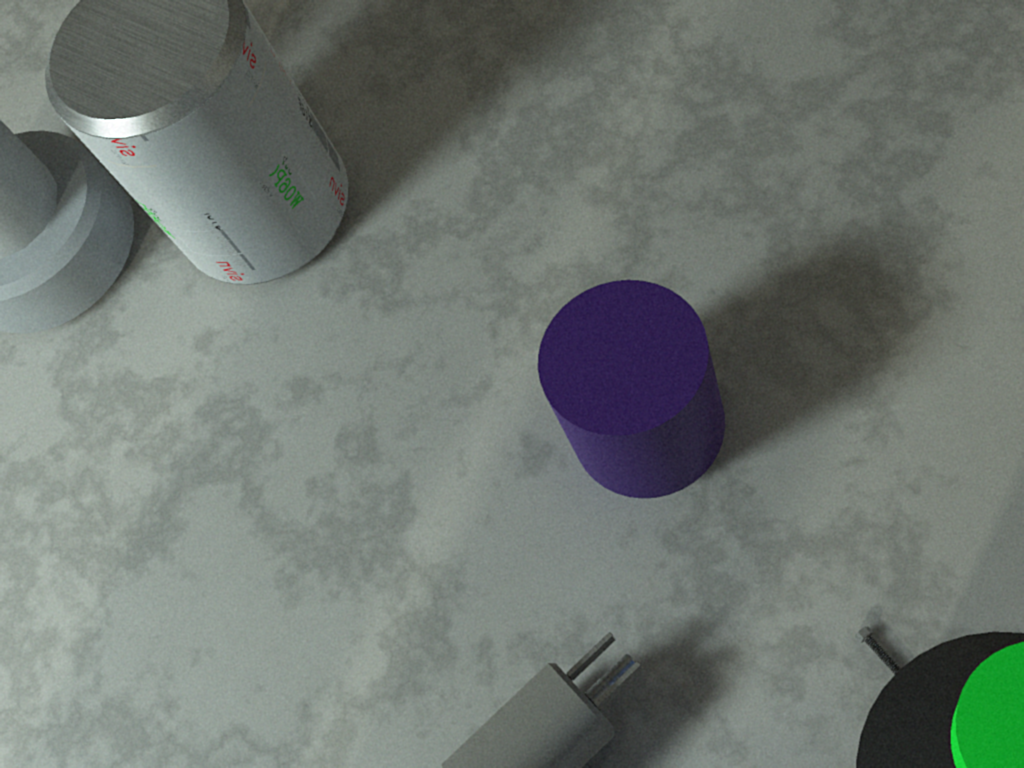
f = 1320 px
**Calculate the distance from the cylinder seen at (634, 387) to the can seen at (201, 131). Answer in centimetres.**
Around 16.9 centimeters

**How far is the spot at pixel (1019, 9) from where the picture was taken in centimetres?**
Around 49.9 centimeters

**i need the depth for the bolt seen at (876, 648)
Answer in centimetres.**
Around 41.2 centimeters

**Please compare the spot at pixel (264, 8) and the plug seen at (549, 719) and say which is nearer to the camera.**
The plug seen at (549, 719)

**how far past the cylinder seen at (634, 387) is the spot at pixel (146, 239), depth-wise
Answer in centimetres.**
Around 14.4 centimeters

**Let me check the distance from the bolt seen at (876, 648) to the spot at pixel (159, 73). Answer in centimetres.**
Around 29.6 centimeters

**Could you work out the distance between the spot at pixel (264, 8) and the plug seen at (549, 719) in centimetres?**
Around 35.5 centimeters

